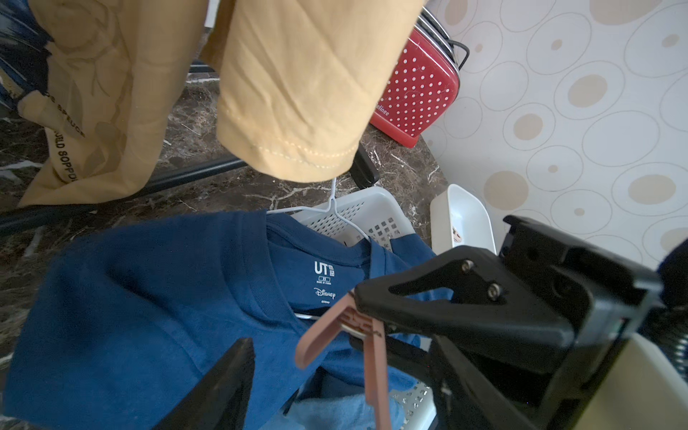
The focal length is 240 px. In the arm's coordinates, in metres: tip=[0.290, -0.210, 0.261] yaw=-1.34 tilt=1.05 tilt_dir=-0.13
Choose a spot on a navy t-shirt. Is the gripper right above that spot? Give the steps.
Navy t-shirt: at (148, 297)
Spot straight below the gripper: (328, 350)
Error right in the picture ≈ -0.080 m
Error up in the picture ≈ 0.030 m
Picture right, in the arm's axes = (cos(yaw), sin(yaw)) = (cos(-1.34), sin(-1.34)) = (0.229, -0.973)
Picture up, in the arm's axes = (-sin(yaw), cos(yaw)) = (0.973, 0.229)
Move = error right * picture right + error up * picture up = -0.080 * (0.229, -0.973) + 0.030 * (0.973, 0.229) = (0.011, 0.085) m
Target = tip + move = (0.290, -0.210) + (0.011, 0.085) = (0.301, -0.125) m
Distance to move = sqrt(0.011^2 + 0.085^2) = 0.086 m
Lined up (within 0.02 m)? 0.086 >= 0.02, so no
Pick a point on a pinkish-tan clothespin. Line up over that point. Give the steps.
Pinkish-tan clothespin: at (324, 333)
Spot straight below the gripper: (328, 350)
Error right in the picture ≈ -0.003 m
Error up in the picture ≈ 0.006 m
Picture right, in the arm's axes = (cos(yaw), sin(yaw)) = (cos(-1.34), sin(-1.34)) = (0.229, -0.973)
Picture up, in the arm's axes = (-sin(yaw), cos(yaw)) = (0.973, 0.229)
Move = error right * picture right + error up * picture up = -0.003 * (0.229, -0.973) + 0.006 * (0.973, 0.229) = (0.005, 0.004) m
Target = tip + move = (0.290, -0.210) + (0.005, 0.004) = (0.295, -0.206) m
Distance to move = sqrt(0.005^2 + 0.004^2) = 0.006 m
Lined up before moving (within 0.02 m)? 0.006 < 0.02, so yes
